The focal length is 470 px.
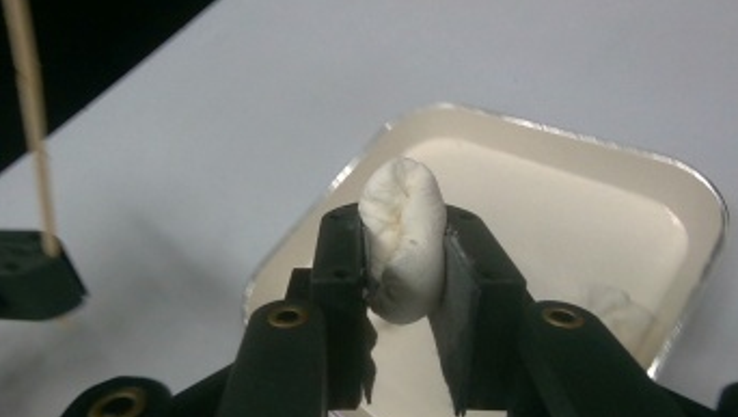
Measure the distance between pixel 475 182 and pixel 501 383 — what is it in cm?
15.8

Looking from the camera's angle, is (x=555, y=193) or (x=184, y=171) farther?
(x=184, y=171)

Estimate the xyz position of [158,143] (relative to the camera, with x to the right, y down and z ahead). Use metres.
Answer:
(-0.158, -0.049, 0.346)

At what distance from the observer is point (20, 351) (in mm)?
257

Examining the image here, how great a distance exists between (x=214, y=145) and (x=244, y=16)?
0.177 metres

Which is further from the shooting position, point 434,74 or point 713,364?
point 434,74

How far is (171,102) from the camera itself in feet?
1.243

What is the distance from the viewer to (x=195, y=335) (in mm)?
225

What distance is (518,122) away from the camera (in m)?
0.219

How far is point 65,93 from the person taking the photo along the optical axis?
0.646 metres

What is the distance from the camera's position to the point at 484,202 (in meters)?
0.219

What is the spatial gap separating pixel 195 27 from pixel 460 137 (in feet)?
1.104

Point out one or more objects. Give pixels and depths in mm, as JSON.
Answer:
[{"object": "marshmallow", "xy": [402, 236], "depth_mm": 93}]

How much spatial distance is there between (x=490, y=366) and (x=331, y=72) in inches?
11.15

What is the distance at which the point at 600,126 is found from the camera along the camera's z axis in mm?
227

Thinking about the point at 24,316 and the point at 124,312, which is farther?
the point at 124,312

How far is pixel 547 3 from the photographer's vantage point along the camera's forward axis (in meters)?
0.299

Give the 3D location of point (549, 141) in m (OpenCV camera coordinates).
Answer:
(0.080, -0.030, 0.211)
